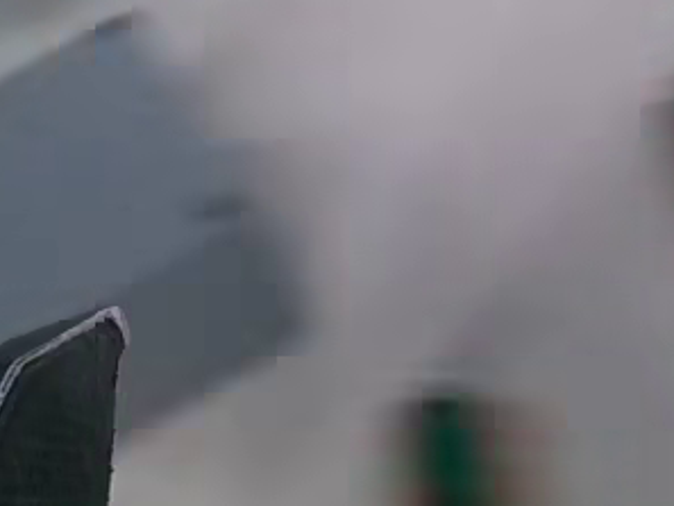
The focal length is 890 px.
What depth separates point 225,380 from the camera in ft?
0.699

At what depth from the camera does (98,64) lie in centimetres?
21.1

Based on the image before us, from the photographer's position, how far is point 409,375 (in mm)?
207

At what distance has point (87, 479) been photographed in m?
0.090

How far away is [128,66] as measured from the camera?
0.209 m

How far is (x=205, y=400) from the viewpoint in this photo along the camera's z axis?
0.211m
